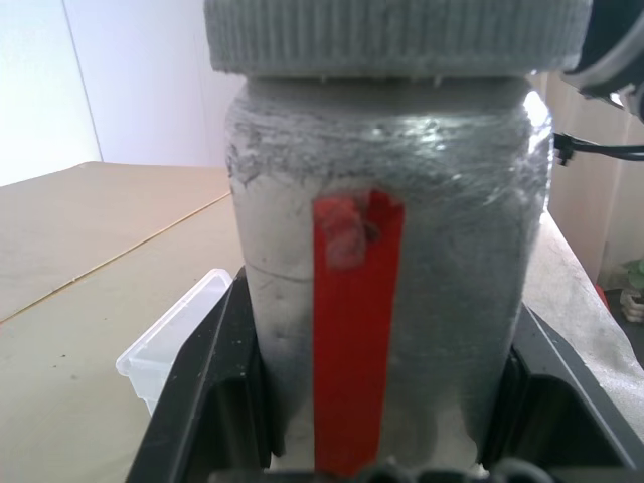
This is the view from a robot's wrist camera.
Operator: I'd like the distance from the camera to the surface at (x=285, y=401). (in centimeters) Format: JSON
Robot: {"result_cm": 6.3}
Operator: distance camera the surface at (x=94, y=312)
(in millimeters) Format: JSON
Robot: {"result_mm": 292}
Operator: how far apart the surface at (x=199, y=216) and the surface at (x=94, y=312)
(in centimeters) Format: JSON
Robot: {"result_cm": 21.6}
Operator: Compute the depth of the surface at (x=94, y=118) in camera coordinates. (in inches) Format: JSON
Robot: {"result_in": 32.6}
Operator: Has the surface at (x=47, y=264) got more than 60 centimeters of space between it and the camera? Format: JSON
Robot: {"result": false}
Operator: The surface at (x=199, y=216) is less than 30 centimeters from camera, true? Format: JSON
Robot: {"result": false}
